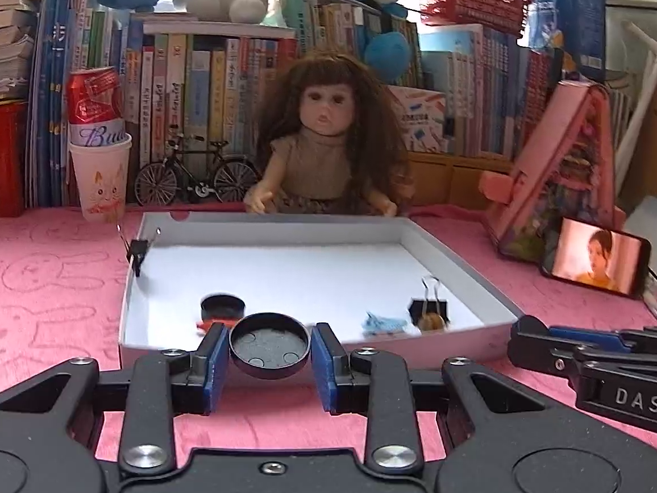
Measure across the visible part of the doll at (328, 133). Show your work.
Real size ≈ 17.7 cm
Edges: (258, 132), (402, 135)
Size in pixels = √((402 - 258)² + (135 - 132)²) = 144 px
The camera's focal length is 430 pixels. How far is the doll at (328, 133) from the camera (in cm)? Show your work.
Distance from the camera = focal length × real size / size in pixels = 430 × 17.7 / 144 = 52.9 cm
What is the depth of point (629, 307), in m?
0.37
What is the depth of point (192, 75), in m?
0.54
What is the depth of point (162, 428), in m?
0.07
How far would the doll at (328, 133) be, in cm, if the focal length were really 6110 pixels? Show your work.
Distance from the camera = focal length × real size / size in pixels = 6110 × 17.7 / 144 = 751.0 cm
